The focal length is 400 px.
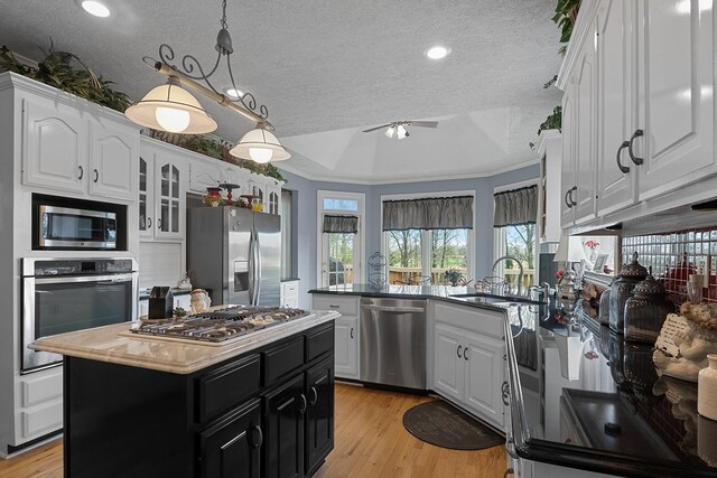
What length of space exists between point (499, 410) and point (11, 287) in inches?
123

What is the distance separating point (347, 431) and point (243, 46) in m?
2.69

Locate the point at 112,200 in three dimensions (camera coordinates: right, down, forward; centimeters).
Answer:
(-185, -29, 298)

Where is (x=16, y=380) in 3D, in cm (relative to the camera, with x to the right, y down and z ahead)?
(-205, 84, 238)

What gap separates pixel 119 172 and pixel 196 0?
1.55 m

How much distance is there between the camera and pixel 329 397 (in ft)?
7.43

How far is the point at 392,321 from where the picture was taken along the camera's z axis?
11.5 ft

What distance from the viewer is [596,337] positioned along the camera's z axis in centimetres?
173

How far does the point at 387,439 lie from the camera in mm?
2697

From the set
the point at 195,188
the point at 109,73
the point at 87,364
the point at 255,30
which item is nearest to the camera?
the point at 87,364

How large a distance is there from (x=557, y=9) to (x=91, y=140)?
118 inches

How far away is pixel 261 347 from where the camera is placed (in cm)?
171

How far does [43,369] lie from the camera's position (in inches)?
98.7

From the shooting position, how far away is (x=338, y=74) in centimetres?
293

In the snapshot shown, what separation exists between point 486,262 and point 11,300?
5460 mm

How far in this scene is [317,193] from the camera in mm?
6664

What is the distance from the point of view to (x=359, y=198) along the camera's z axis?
272 inches

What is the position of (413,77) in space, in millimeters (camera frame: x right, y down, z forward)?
(415, -1207, 2971)

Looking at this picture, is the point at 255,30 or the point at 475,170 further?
the point at 475,170

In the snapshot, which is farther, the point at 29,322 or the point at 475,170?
the point at 475,170

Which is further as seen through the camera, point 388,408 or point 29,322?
point 388,408

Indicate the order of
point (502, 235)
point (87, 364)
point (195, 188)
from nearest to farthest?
point (87, 364)
point (195, 188)
point (502, 235)

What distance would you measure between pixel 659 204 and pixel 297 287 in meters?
5.33
